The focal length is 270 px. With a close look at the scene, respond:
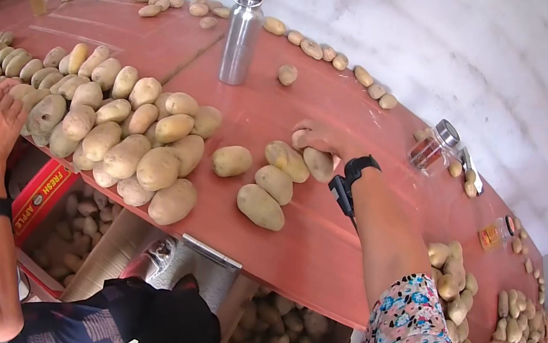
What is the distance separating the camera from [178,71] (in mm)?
616

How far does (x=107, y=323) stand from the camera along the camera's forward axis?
0.282m

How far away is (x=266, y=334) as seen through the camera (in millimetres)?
609

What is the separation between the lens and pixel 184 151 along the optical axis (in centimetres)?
42.0

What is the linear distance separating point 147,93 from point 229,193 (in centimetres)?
23.7

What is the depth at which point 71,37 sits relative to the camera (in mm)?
604

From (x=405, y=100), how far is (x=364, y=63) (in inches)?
7.96

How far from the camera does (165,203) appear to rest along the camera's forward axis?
0.371 metres

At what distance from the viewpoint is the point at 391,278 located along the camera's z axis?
272 millimetres

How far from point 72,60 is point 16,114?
26.3 cm

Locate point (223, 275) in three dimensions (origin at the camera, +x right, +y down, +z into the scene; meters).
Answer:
(-0.150, 0.316, 0.768)

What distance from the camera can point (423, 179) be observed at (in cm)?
71.1

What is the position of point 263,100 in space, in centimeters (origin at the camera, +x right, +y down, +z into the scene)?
(-2.1, -17.4, 64.8)

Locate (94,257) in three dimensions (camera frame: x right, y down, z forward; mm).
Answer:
(-378, 178, 463)

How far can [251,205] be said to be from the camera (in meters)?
0.434
